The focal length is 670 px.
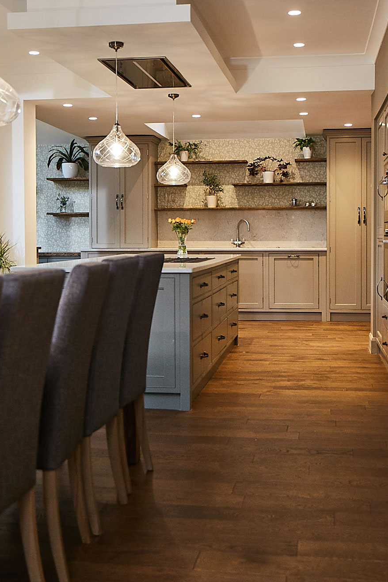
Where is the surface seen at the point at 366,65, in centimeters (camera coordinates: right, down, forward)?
(157, -205, 599)

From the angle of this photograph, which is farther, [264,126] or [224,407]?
[264,126]

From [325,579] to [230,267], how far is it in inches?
165

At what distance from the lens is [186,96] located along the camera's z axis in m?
6.16

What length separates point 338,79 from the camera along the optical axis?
6051mm

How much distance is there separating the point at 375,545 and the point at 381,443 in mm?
1173

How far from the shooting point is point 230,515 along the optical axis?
2488mm

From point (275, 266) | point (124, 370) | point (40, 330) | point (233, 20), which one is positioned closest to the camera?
point (40, 330)

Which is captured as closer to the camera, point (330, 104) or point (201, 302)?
point (201, 302)

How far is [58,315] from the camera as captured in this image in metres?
1.98

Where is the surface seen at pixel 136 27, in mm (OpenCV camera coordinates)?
(-362, -1657, 4151)

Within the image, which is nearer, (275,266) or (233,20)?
(233,20)

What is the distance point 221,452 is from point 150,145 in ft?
20.2

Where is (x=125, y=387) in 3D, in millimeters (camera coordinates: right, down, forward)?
(-275, 387, 2704)

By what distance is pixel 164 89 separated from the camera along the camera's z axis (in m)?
5.84

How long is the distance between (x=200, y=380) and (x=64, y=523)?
2.09 meters

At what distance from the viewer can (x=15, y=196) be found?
680 cm

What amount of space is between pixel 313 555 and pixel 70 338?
1.05 m

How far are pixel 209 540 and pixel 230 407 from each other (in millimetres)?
1865

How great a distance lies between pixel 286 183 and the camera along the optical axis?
29.0 ft

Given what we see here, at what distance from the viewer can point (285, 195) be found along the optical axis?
9053 millimetres

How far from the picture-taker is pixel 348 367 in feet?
17.6

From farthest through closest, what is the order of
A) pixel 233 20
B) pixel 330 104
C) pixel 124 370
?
1. pixel 330 104
2. pixel 233 20
3. pixel 124 370
